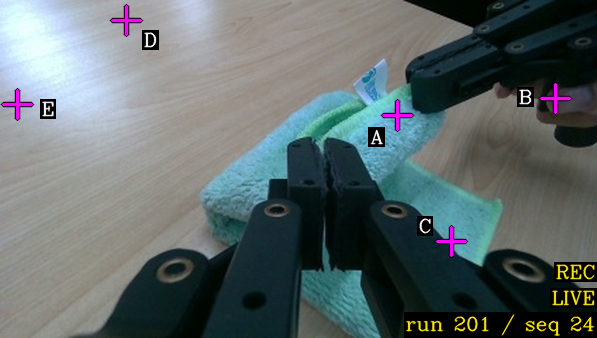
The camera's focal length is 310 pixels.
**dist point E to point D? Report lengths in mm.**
143

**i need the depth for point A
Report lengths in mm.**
148

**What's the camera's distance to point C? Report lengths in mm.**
183

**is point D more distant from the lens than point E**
Yes.

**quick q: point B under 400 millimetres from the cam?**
Yes.

